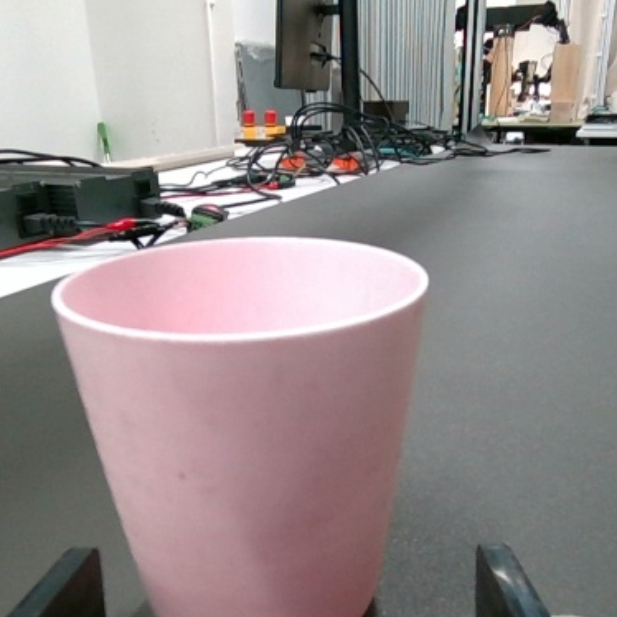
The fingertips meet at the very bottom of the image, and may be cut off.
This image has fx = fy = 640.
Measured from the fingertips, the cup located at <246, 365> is 89 millimetres away.
